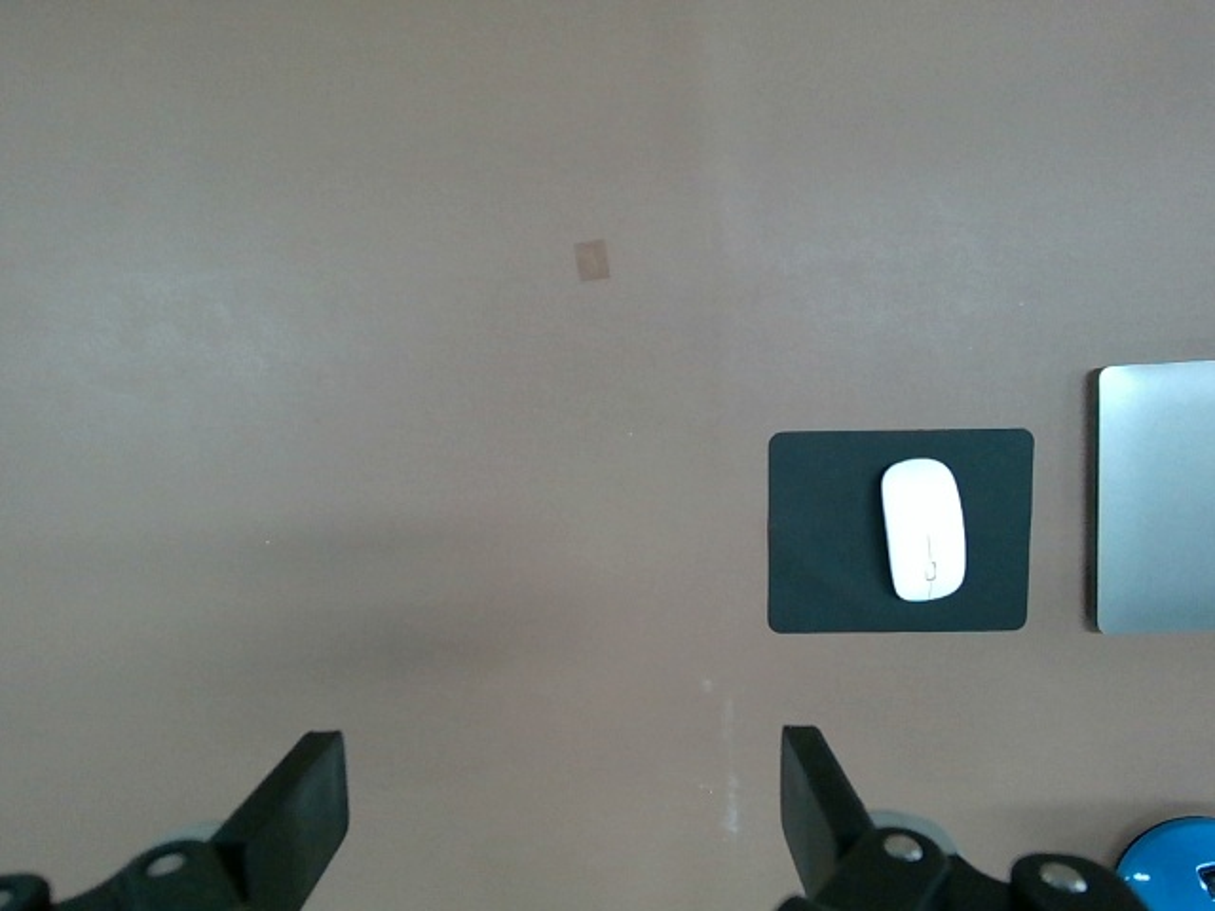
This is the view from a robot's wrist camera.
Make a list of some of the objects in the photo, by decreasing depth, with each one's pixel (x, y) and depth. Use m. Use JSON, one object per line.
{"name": "dark mouse pad", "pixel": [828, 568], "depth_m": 0.586}
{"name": "silver laptop", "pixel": [1155, 547], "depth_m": 0.570}
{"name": "white computer mouse", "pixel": [923, 517], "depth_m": 0.559}

